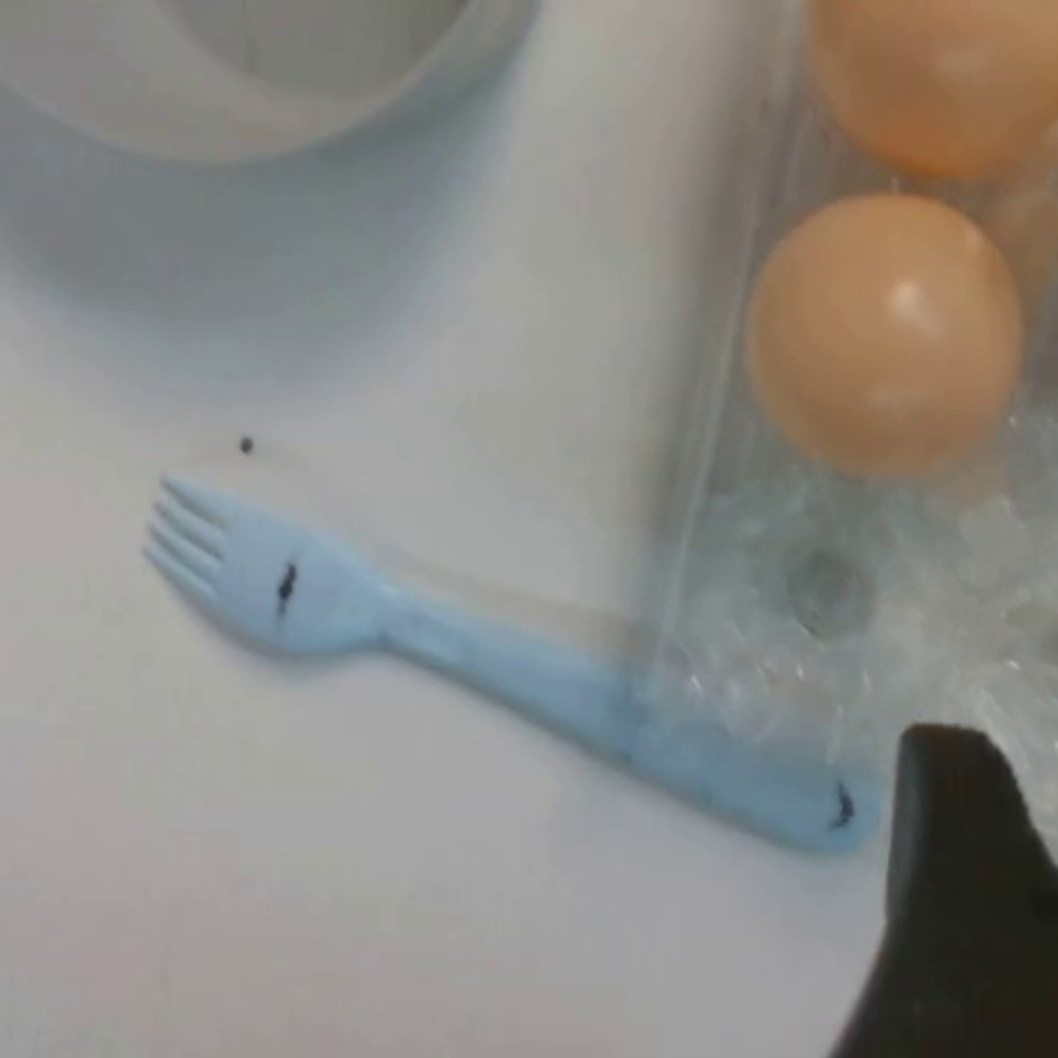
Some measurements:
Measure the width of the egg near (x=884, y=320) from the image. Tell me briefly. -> The egg near (x=884, y=320) is roughly 4.3 cm across.
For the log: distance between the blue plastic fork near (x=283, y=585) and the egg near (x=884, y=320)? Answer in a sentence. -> The real-world distance between the blue plastic fork near (x=283, y=585) and the egg near (x=884, y=320) is approximately 14.9 cm.
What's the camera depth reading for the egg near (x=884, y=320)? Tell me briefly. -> The depth at the egg near (x=884, y=320) is 19.8 cm.
